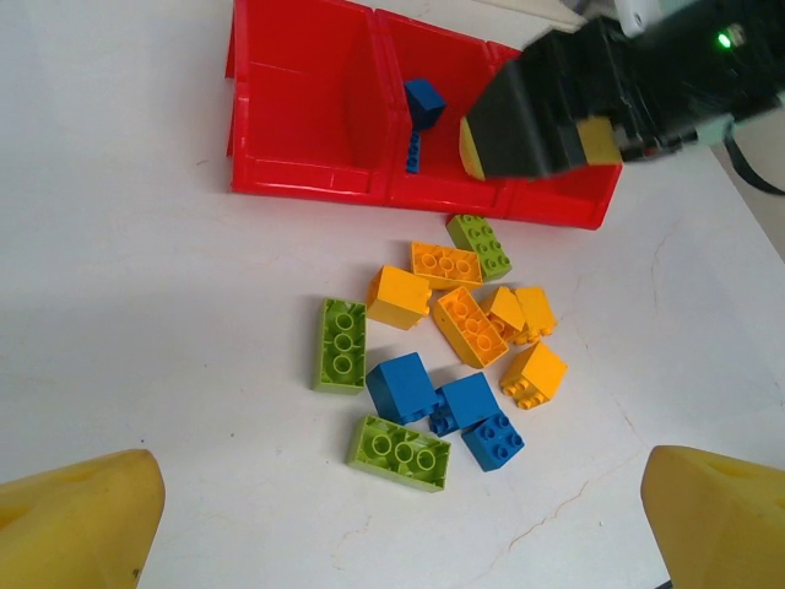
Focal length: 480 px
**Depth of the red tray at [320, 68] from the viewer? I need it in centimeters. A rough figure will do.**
Approx. 46 cm

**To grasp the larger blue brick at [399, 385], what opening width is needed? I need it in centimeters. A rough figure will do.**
Approx. 4 cm

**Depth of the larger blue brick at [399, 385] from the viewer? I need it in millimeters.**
Approx. 322 mm

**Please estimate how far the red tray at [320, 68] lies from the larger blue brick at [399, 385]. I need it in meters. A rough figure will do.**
Approx. 0.32 m

